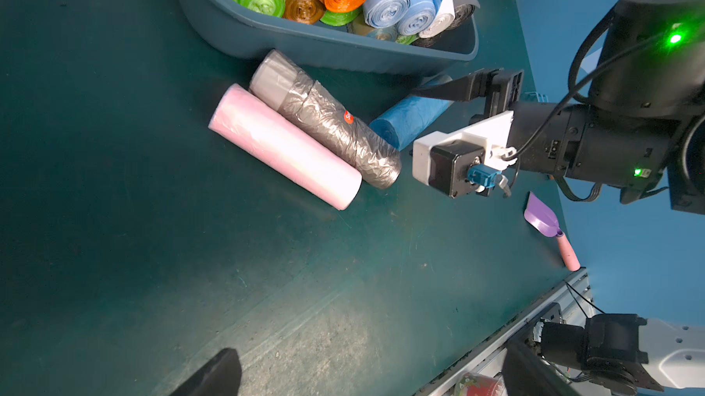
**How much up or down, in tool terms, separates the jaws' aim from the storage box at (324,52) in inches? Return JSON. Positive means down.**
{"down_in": -3.7}

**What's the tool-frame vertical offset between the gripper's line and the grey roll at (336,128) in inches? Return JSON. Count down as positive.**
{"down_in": -1.5}

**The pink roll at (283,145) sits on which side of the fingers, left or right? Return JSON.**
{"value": "left"}

